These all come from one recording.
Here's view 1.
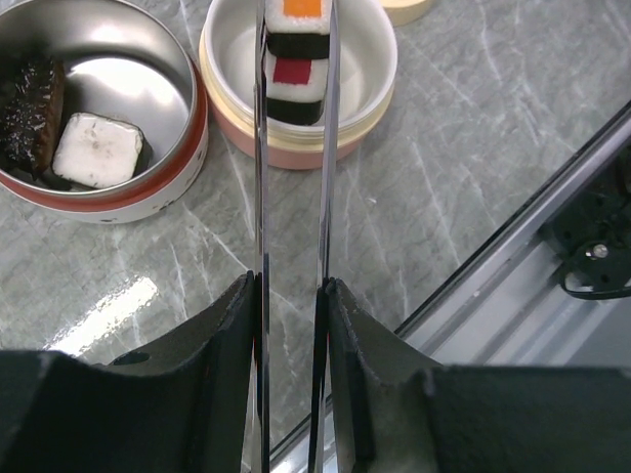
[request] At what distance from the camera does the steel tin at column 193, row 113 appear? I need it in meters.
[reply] From the viewpoint of this photo, the steel tin at column 193, row 113 is 0.201m away.
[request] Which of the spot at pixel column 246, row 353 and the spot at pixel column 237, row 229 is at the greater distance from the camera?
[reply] Given the spot at pixel column 246, row 353 and the spot at pixel column 237, row 229, the farther one from the lens is the spot at pixel column 237, row 229.
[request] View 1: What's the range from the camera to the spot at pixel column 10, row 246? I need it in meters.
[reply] The camera sees the spot at pixel column 10, row 246 at a depth of 0.225m.
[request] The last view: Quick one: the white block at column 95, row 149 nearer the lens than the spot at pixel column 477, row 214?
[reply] Yes.
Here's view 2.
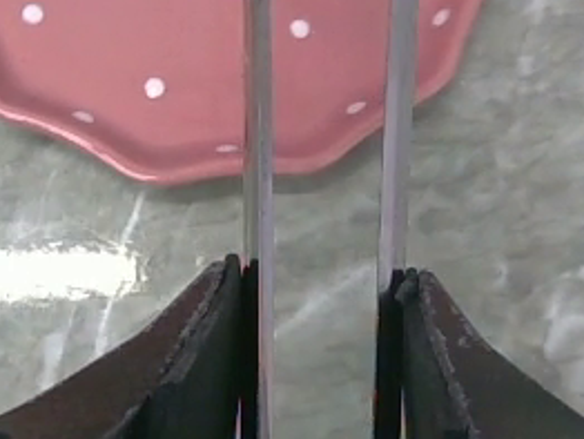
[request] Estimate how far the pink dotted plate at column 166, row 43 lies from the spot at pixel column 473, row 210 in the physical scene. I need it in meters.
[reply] Between the spot at pixel column 473, row 210 and the pink dotted plate at column 166, row 43, the distance is 0.118m.
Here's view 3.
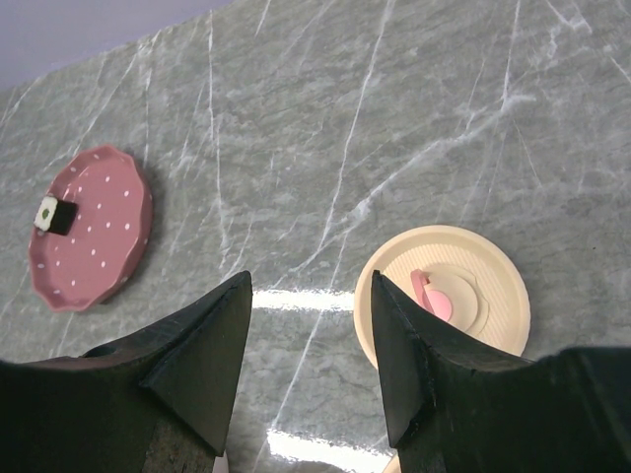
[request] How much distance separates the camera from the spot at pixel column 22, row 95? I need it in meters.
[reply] The spot at pixel column 22, row 95 lies at roughly 0.622m from the camera.
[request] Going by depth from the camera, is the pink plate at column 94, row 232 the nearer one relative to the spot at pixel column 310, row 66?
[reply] No.
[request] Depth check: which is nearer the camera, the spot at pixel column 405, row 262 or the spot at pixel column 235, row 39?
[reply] Comparing the spot at pixel column 405, row 262 with the spot at pixel column 235, row 39, the nearer to the camera is the spot at pixel column 405, row 262.
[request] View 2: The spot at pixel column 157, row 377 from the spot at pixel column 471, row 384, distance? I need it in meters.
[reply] Taking depth into account, the spot at pixel column 157, row 377 and the spot at pixel column 471, row 384 are 0.034m apart.
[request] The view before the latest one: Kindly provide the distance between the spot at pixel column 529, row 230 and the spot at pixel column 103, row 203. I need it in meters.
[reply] Measured point to point, the spot at pixel column 529, row 230 and the spot at pixel column 103, row 203 are 0.144m apart.
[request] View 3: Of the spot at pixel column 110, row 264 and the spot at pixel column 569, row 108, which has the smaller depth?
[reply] When the spot at pixel column 110, row 264 and the spot at pixel column 569, row 108 are compared by distance to the camera, the closer is the spot at pixel column 569, row 108.
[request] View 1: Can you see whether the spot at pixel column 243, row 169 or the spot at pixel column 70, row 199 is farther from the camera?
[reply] Comparing the spot at pixel column 243, row 169 with the spot at pixel column 70, row 199, the object at greater depth is the spot at pixel column 243, row 169.
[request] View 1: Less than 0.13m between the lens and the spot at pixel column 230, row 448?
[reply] Yes.
